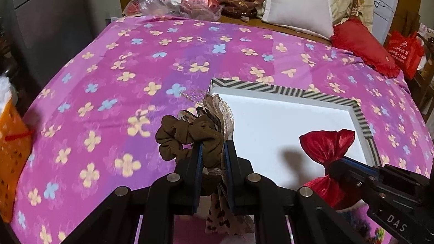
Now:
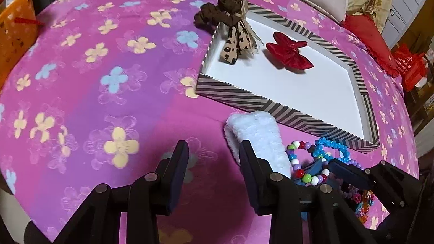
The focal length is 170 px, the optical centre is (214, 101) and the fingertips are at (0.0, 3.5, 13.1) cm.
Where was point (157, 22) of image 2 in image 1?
[137, 131]
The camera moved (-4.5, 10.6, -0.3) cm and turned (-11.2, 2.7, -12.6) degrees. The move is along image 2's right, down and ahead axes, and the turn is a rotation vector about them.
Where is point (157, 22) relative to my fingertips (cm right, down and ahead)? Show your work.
Same point in image 1: (137, 131)
Lens distortion: too large to triangulate
Depth ≈ 26.3 cm
Right of the camera ≈ -10.0 cm
Down from the camera ≈ -13.8 cm
Offset = (right, down, depth) - fingertips = (-10.0, -13.8, 26.3) - (0.0, 3.5, 13.1) = (-10.0, -17.3, 13.2) cm
Would the fingertips close on that exact spot? no
